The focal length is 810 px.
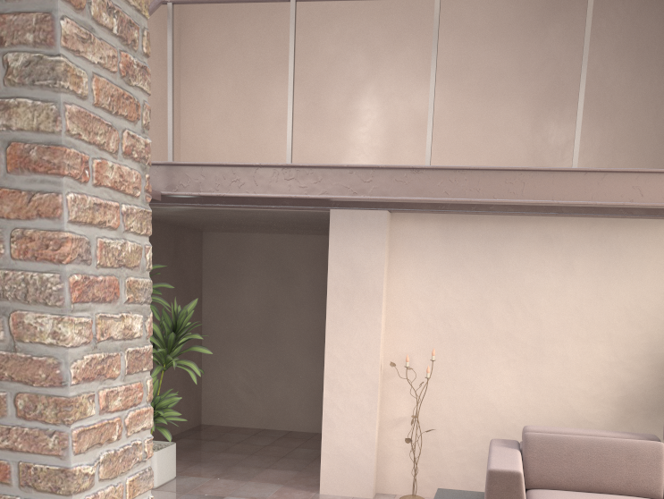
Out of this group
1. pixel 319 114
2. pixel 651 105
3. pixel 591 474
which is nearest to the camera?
pixel 591 474

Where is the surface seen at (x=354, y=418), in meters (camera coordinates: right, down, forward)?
(0.16, 1.18, 5.73)

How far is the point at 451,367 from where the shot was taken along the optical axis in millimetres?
5793

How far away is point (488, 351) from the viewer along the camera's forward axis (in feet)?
18.9

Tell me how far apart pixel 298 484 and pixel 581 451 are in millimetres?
2341

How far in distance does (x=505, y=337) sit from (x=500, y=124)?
2.54 m

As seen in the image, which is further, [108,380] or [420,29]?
[420,29]

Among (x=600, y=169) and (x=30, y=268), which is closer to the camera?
(x=30, y=268)

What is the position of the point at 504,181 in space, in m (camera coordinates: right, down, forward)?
(1.03, -0.39, 5.11)

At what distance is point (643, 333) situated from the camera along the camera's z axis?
5537mm

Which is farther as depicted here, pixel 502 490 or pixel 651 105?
pixel 651 105

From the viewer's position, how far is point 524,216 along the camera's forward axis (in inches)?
227

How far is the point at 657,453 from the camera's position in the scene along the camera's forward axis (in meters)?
4.51

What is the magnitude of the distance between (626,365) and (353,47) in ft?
12.9

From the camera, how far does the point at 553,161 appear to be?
7.52 meters

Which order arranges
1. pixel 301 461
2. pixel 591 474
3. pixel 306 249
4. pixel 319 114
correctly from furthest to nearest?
pixel 306 249 → pixel 319 114 → pixel 301 461 → pixel 591 474

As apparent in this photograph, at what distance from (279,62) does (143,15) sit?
20.3ft

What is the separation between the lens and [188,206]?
622cm

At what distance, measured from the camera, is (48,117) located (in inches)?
64.6

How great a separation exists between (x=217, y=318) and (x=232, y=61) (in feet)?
8.05

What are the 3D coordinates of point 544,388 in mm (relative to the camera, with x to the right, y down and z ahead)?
(1502, 954, 5648)

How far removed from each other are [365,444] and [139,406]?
3972mm

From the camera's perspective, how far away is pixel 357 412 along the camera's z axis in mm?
5729
